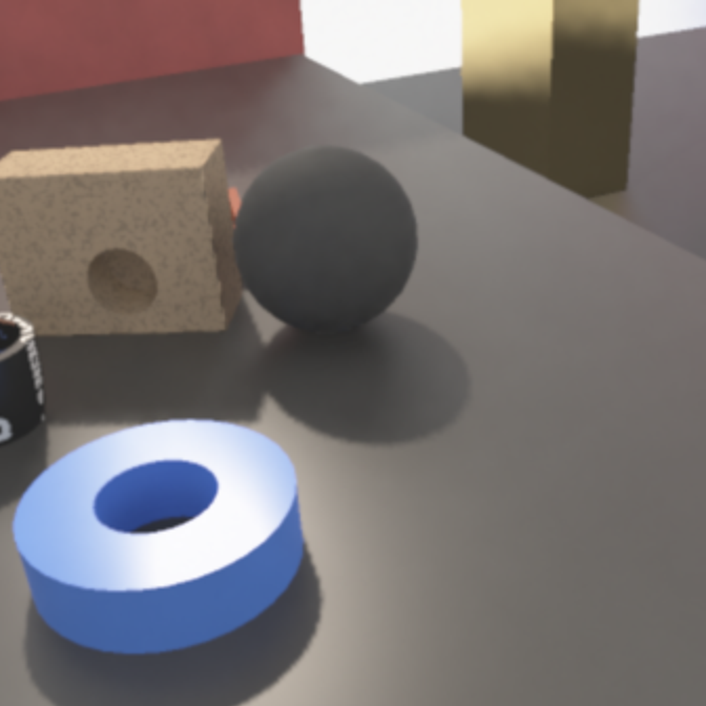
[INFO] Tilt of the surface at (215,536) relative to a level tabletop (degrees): 0
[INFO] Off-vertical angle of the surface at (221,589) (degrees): 0
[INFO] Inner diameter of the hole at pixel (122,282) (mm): 27
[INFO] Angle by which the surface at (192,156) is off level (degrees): 1
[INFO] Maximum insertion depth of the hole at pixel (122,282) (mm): 23
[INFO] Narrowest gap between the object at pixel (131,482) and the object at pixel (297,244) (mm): 70
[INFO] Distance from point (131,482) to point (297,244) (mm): 103
